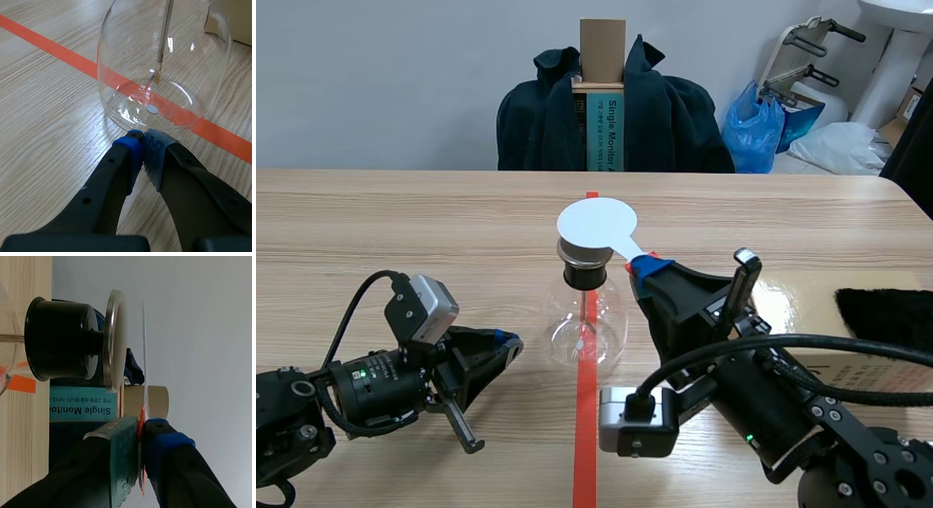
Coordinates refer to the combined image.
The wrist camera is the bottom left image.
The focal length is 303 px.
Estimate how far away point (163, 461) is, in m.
0.100
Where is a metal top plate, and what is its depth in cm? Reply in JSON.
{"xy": [114, 342], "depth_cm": 12.9}
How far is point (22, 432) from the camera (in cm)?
39.4
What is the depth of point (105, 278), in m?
0.839
